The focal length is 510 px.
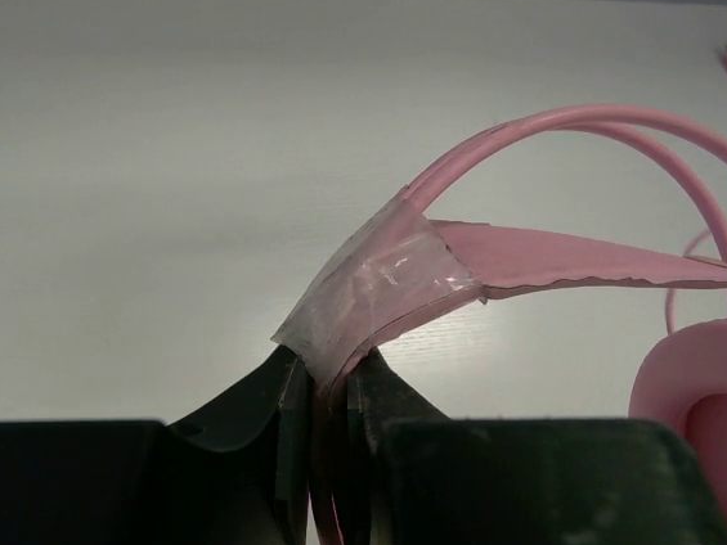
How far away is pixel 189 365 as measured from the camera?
0.357 metres

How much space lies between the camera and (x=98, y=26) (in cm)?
45.1

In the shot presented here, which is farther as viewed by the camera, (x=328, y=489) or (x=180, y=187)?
(x=180, y=187)

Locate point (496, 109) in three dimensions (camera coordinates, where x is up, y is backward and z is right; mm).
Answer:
(166, -518, 135)

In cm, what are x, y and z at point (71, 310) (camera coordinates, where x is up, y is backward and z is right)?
(-2.7, -35.3, -21.0)

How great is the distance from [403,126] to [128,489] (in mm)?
477

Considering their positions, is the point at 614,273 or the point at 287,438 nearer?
the point at 287,438

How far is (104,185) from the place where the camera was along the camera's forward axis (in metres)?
0.394

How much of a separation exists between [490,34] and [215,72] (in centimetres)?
30.5

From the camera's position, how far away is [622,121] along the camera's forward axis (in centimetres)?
16.0

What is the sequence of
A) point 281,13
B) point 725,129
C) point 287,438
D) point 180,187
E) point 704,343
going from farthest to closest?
point 725,129
point 281,13
point 180,187
point 704,343
point 287,438

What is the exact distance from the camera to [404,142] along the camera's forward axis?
0.476m

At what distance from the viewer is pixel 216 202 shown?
41.0 cm

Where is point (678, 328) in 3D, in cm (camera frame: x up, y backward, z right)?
(-5.1, -46.2, 28.7)

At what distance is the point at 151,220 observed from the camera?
0.392m

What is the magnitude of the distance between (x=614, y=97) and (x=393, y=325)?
0.567m

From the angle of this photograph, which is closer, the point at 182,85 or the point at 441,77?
the point at 182,85

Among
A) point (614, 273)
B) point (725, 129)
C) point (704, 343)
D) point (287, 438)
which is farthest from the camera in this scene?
point (725, 129)

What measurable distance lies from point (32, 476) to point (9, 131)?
46.5cm

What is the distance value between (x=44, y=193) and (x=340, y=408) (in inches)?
14.81

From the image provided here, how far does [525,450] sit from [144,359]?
0.363 m

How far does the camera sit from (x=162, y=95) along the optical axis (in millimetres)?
438

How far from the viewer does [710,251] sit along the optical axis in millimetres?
507
